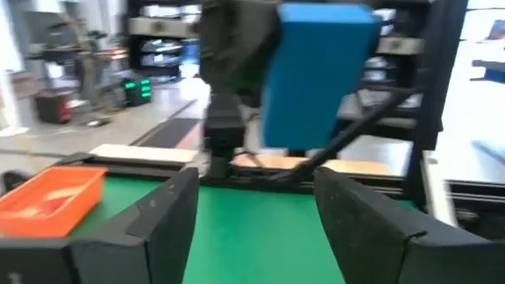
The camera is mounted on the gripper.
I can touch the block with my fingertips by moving 0.02 meters right, 0.04 meters up and 0.01 meters forward.
